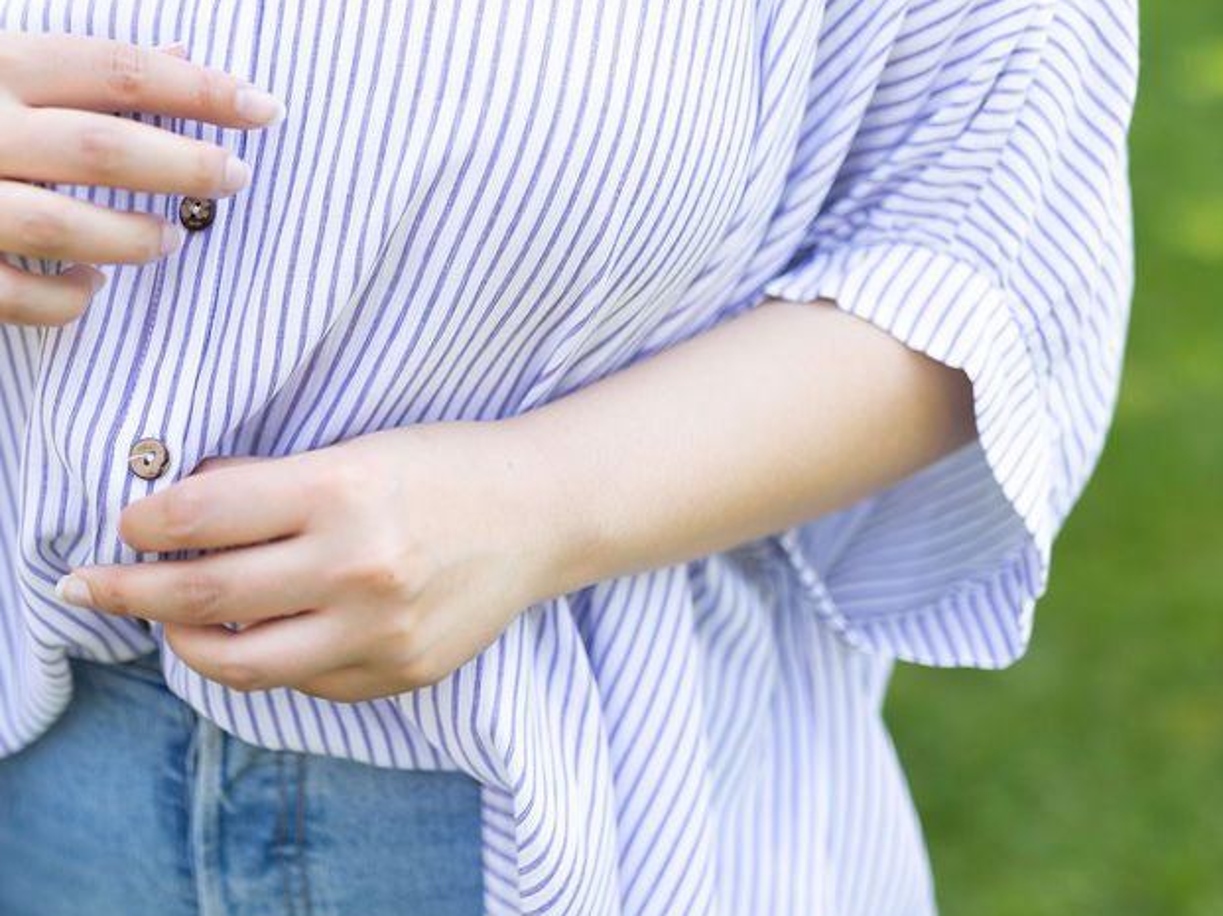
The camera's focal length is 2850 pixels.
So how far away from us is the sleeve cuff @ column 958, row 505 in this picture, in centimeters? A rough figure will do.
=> About 105 centimeters
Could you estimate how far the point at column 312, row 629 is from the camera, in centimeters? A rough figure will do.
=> About 91 centimeters
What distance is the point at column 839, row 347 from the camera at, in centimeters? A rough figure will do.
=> About 96 centimeters
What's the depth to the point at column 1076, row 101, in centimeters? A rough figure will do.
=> About 94 centimeters
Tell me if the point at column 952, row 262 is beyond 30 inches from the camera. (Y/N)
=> Y
